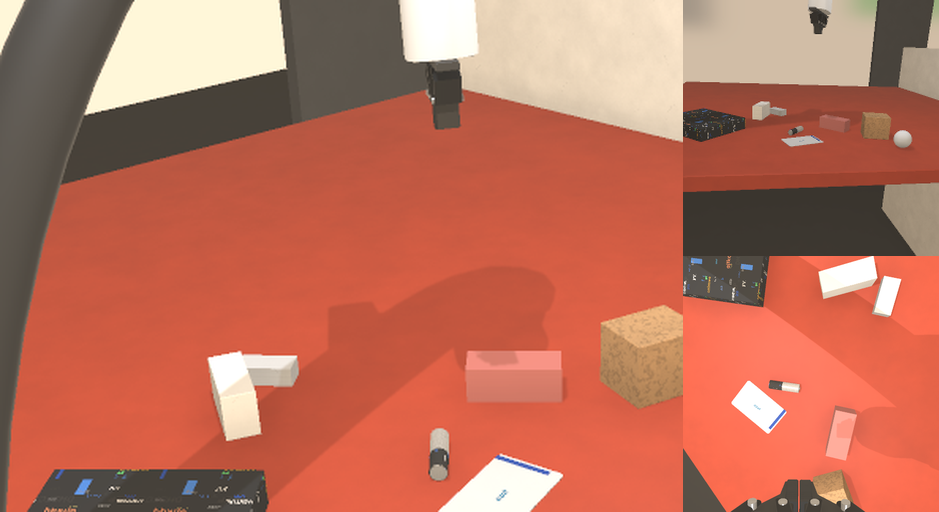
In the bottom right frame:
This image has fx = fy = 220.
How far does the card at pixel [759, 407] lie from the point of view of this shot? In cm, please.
38.0 centimetres.

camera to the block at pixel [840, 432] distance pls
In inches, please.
13.6 inches.

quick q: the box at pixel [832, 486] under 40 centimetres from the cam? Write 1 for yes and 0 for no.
1

